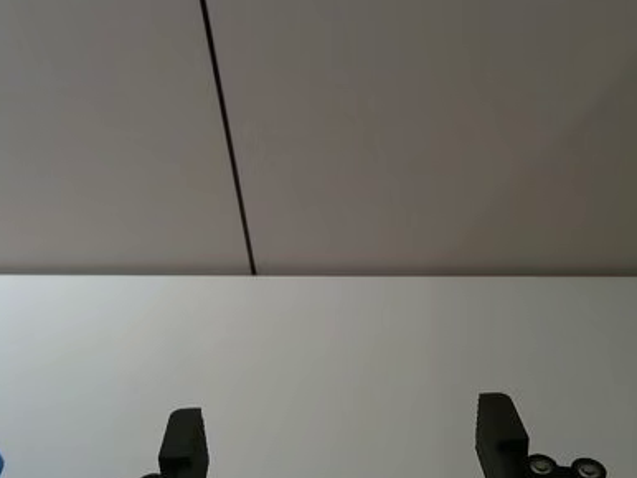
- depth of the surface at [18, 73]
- 50.3 centimeters.
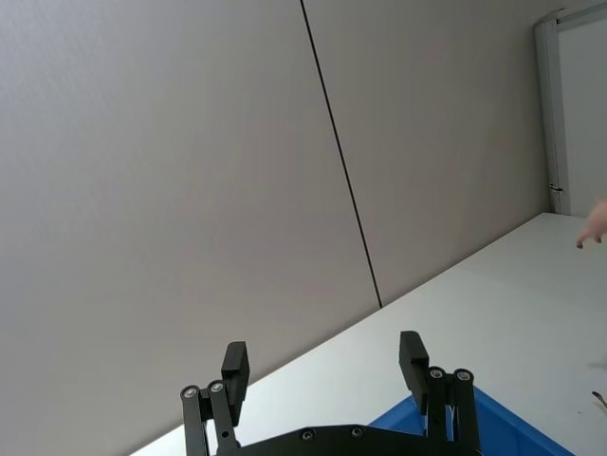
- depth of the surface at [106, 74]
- 40.4 centimeters.
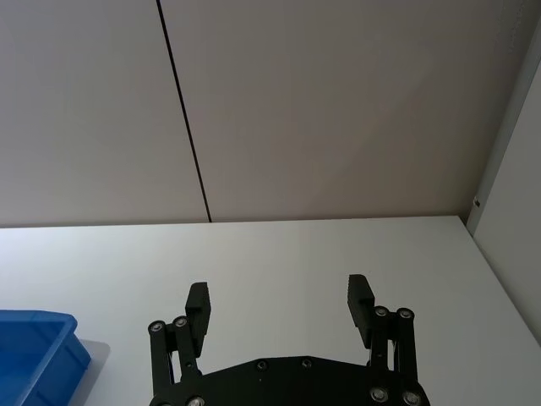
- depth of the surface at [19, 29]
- 42.3 centimeters.
